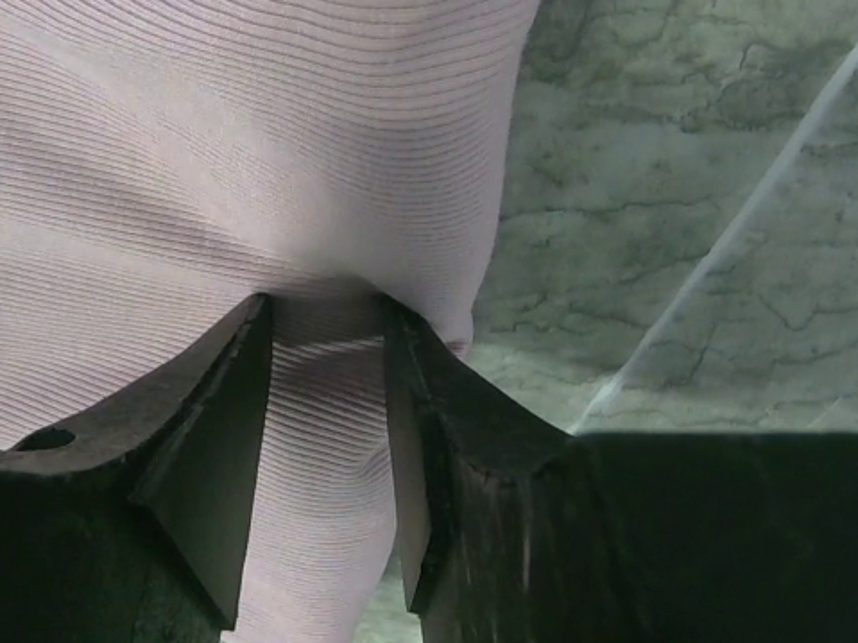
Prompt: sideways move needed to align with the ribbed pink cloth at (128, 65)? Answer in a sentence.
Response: The side offset from the fingertips to the ribbed pink cloth at (128, 65) works out to 3.4 cm to the left.

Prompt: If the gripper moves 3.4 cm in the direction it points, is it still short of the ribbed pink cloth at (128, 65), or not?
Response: Nope.

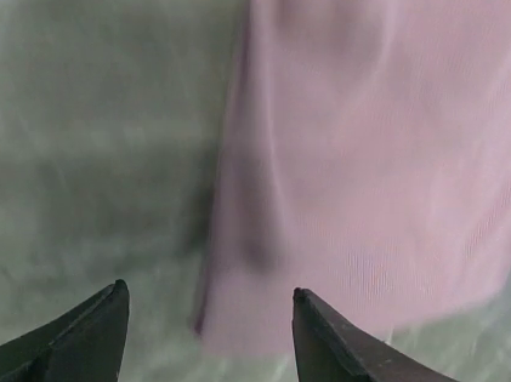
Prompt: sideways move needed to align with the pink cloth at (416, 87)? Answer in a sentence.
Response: The side offset from the fingertips to the pink cloth at (416, 87) works out to 8.3 cm to the right.

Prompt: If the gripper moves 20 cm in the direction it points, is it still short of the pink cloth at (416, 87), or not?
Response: Nope.

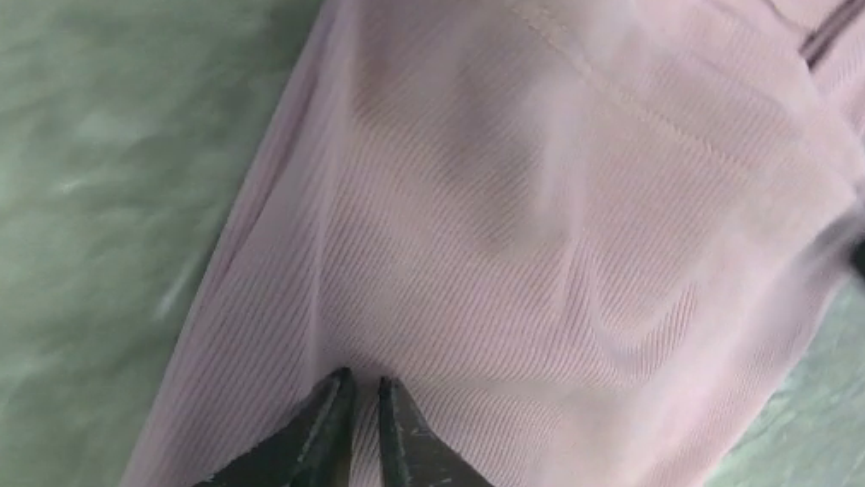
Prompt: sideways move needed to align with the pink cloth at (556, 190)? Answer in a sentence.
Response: The side offset from the fingertips to the pink cloth at (556, 190) works out to 4.4 cm to the right.

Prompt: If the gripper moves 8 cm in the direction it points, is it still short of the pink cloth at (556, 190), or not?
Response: Nope.

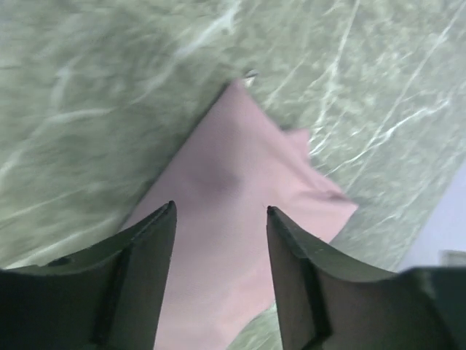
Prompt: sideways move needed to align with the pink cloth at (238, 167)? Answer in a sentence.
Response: The side offset from the fingertips to the pink cloth at (238, 167) works out to 1.0 cm to the right.

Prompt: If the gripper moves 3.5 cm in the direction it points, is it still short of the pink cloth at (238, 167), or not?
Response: Yep.

